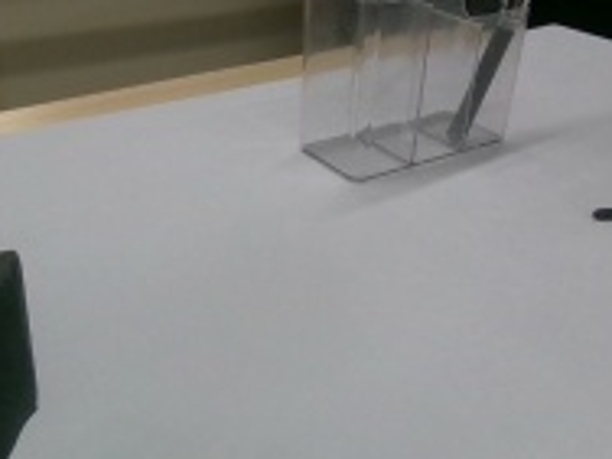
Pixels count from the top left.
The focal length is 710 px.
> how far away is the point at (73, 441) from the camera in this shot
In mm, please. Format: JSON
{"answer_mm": 228}
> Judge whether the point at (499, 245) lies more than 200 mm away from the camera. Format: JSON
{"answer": true}
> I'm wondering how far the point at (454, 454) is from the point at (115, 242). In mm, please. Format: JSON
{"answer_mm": 185}
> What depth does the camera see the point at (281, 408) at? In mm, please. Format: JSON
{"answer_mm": 245}
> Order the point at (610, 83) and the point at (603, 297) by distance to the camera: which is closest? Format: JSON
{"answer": "point at (603, 297)"}
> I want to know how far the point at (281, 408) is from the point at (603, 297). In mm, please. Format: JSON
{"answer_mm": 158}
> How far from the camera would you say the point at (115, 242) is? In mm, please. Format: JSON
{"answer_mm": 334}
